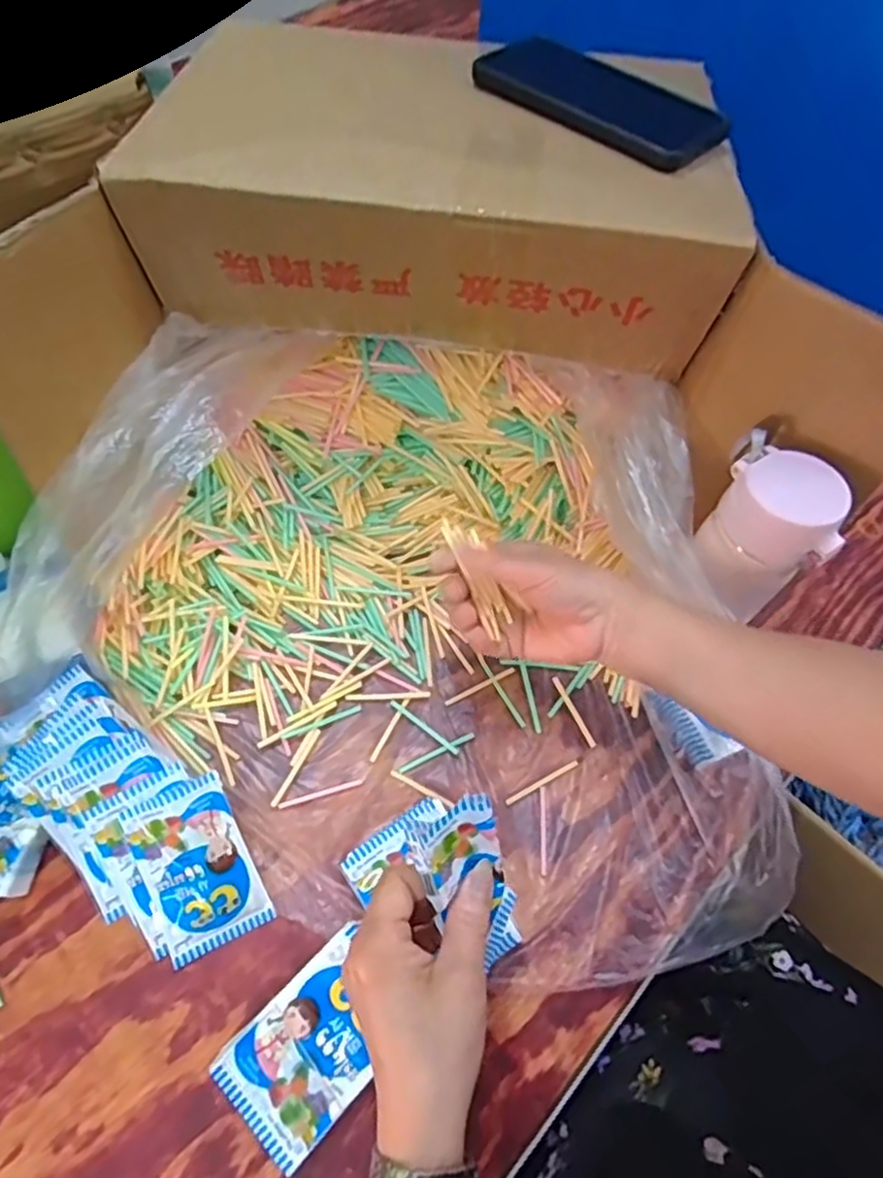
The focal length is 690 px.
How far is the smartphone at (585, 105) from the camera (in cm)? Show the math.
Opposite edges: (483, 54), (710, 151)
True size across the line of sight ≈ 16.3 cm
Size in pixels = sqrt((710 - 483)^2 + (151 - 54)^2) = 247 px
Distance from the camera = focal length * true size / size in pixels = 690 * 16.3 / 247 = 45.5 cm
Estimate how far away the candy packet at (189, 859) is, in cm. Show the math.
Opposite edges: (160, 791), (225, 944)
True size across the line of sight ≈ 10.7 cm
Size in pixels = sqrt((225 - 160)^2 + (944 - 791)^2) = 166 px
Distance from the camera = focal length * true size / size in pixels = 690 * 10.7 / 166 = 44.5 cm
